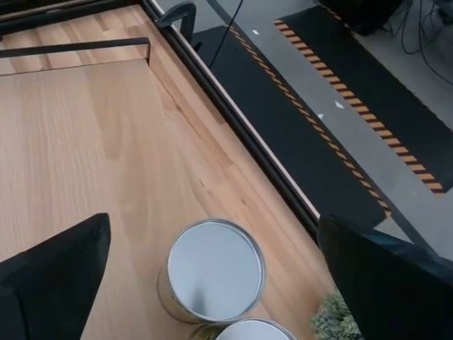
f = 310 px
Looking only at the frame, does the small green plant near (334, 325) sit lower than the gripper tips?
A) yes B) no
A
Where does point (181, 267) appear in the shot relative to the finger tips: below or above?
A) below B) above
A
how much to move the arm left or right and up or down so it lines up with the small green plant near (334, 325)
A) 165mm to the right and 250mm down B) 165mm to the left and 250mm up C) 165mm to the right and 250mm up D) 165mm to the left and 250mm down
A
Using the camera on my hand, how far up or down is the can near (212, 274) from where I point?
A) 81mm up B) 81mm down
B
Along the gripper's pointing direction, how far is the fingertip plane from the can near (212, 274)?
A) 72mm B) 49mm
A
